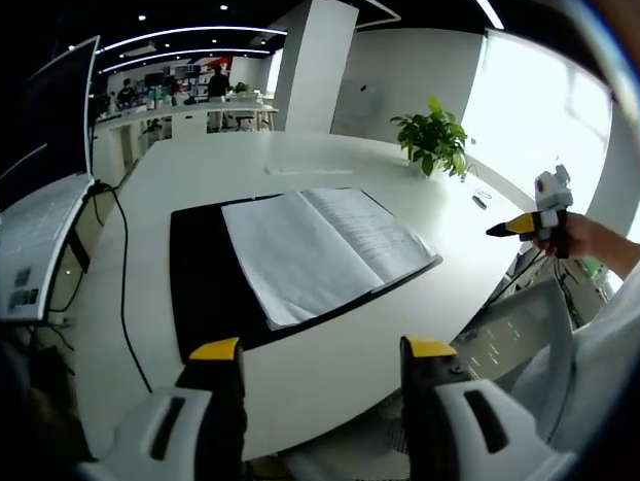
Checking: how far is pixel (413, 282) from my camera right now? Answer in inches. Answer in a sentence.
Measured from the camera, pixel (413, 282) is 13.7 in away.

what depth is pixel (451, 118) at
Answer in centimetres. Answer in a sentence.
Relative to the camera, pixel (451, 118) sits at a depth of 76.5 cm.

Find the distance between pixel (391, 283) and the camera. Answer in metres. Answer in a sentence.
Pixel (391, 283) appears at a camera distance of 0.329 m.

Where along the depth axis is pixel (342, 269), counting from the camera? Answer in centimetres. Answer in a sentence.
The z-distance from the camera to pixel (342, 269) is 33.1 cm.

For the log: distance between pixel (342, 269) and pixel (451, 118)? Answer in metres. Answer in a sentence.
Pixel (451, 118) lies at a distance from pixel (342, 269) of about 0.955 m.

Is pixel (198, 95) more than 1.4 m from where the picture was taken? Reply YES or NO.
YES

